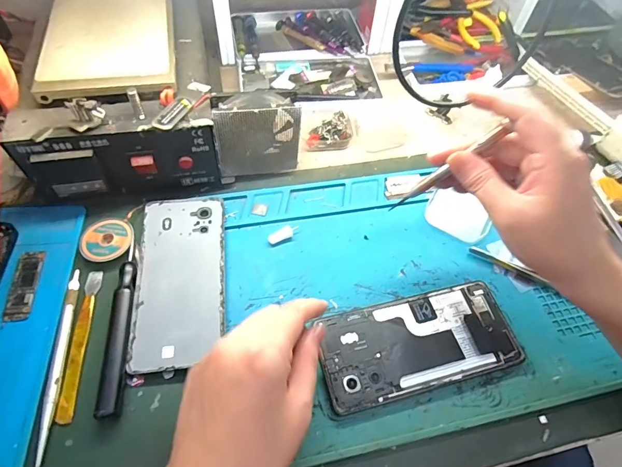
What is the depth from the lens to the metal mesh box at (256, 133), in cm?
37.8
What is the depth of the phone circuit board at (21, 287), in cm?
32.7
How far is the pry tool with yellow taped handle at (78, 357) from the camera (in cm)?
30.6
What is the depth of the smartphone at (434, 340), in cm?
31.5
